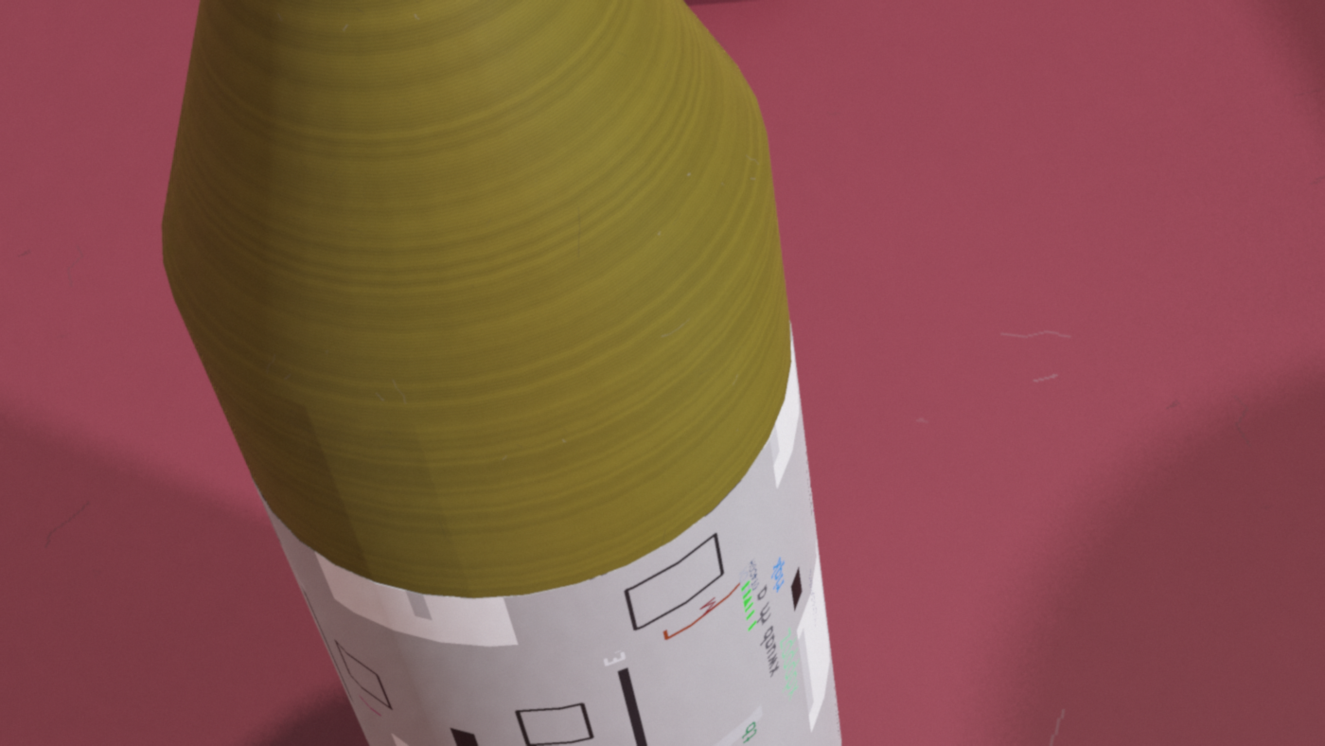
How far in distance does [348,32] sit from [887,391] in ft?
0.881

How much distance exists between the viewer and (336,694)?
45.2cm

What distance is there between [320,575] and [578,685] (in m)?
0.037

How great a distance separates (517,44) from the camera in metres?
0.236

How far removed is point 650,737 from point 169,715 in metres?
0.175

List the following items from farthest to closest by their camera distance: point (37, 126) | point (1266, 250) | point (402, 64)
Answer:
point (37, 126) > point (1266, 250) > point (402, 64)

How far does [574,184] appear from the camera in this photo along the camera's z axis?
24.4 cm

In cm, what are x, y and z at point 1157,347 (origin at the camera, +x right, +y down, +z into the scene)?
(10.7, -0.5, 48.3)

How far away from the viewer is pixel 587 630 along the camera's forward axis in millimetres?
287

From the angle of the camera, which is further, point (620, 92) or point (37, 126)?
point (37, 126)

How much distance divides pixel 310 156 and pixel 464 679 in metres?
0.086

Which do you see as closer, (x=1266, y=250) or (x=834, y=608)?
(x=834, y=608)

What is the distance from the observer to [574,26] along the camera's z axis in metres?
0.240

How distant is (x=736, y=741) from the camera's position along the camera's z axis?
1.063 feet

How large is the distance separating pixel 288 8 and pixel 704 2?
1.144 ft

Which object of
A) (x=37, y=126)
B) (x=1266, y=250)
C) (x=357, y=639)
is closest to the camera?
(x=357, y=639)

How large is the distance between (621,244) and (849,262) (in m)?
0.265

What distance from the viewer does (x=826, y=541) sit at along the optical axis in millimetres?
461

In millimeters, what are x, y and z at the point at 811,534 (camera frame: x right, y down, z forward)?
(22, 24, 325)

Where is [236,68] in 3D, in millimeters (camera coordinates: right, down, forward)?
(-46, -33, 241)

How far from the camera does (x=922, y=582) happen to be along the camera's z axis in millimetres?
452

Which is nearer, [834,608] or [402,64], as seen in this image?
[402,64]

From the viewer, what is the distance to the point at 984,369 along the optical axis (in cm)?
48.5
